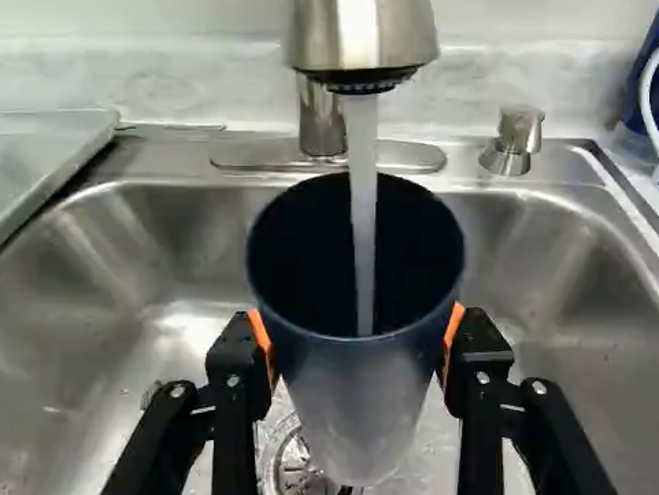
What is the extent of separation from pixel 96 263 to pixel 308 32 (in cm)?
37.0

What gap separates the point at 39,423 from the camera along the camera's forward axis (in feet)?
1.05

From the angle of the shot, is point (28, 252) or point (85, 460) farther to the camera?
point (85, 460)

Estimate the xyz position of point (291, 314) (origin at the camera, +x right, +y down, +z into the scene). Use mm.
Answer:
(-18, 32, 157)

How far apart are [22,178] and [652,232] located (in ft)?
1.95

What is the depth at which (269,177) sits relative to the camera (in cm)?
33.6

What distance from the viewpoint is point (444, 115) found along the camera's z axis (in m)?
0.38

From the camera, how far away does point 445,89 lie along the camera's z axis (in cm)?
36.0

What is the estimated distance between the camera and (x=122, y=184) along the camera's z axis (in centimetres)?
34.9

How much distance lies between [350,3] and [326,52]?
1.5 centimetres

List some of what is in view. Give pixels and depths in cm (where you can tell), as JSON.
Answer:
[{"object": "metal tray", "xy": [7, 189], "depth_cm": 33.9}, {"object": "dark blue cup", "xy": [348, 410]}, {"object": "sink", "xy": [111, 292], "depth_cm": 39.1}]

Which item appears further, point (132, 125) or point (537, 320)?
point (132, 125)

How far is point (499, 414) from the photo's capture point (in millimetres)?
107

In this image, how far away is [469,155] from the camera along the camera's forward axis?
34.2cm

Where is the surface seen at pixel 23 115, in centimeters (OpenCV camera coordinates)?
(-38.0, -16.4, 42.1)

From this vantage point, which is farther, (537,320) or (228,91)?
(228,91)

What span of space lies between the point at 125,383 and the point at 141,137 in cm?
28.9

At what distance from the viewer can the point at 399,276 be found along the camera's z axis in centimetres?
16.6
